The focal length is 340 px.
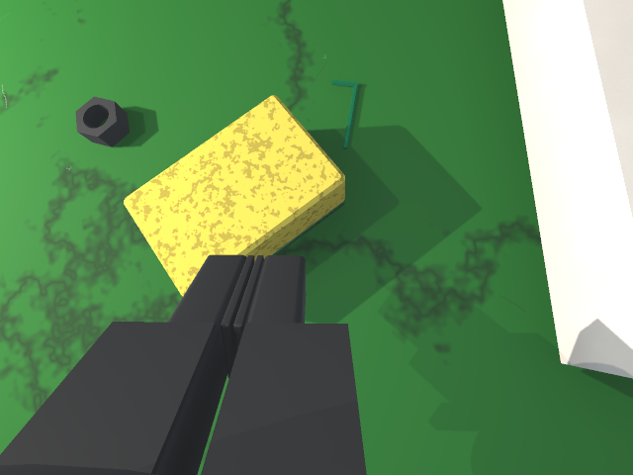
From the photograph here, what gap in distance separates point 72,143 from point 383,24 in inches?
8.77

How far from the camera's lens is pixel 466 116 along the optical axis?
0.206 meters

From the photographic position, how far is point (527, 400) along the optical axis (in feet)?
0.551

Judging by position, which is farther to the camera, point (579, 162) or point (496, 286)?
point (496, 286)

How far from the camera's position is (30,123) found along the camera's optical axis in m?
0.229

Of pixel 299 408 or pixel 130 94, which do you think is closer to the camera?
pixel 299 408

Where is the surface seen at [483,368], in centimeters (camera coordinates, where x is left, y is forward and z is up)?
(-8.6, 17.3, -6.8)

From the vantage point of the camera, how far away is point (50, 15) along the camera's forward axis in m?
0.250

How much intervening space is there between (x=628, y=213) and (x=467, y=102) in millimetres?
112

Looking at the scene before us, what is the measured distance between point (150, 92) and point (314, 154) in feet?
0.457

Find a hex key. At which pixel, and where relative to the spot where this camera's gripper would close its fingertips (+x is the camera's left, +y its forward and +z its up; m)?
(351, 108), offset (-0.042, 0.096, 0.095)

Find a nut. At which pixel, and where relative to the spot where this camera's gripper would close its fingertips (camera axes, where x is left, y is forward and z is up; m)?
(97, 116), offset (0.124, 0.105, 0.093)

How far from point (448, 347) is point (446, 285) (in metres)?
0.033

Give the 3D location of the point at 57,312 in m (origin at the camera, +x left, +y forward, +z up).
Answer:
(0.152, 0.197, -0.044)

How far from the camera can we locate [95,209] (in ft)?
0.690

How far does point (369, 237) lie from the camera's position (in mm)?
193

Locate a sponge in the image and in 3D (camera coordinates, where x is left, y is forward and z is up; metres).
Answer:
(238, 193), at (0.038, 0.165, 0.022)

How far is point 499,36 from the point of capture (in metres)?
0.217

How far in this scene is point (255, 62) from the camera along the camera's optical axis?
22.7 centimetres

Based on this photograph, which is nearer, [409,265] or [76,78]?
[409,265]
